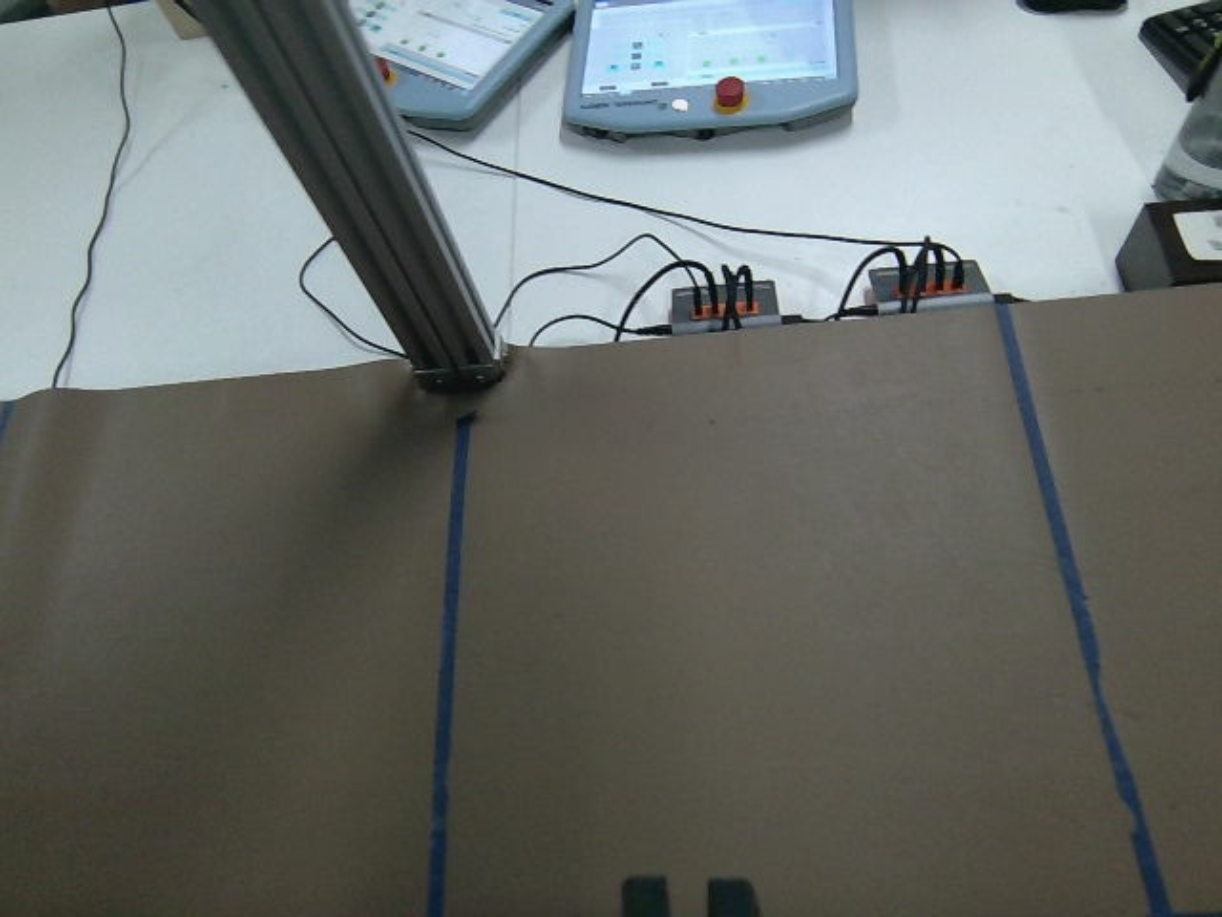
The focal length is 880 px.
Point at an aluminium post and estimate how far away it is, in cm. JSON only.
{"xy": [365, 190], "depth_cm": 51.2}
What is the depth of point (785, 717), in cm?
53.5
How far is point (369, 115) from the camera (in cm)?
47.5
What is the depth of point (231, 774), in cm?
56.9
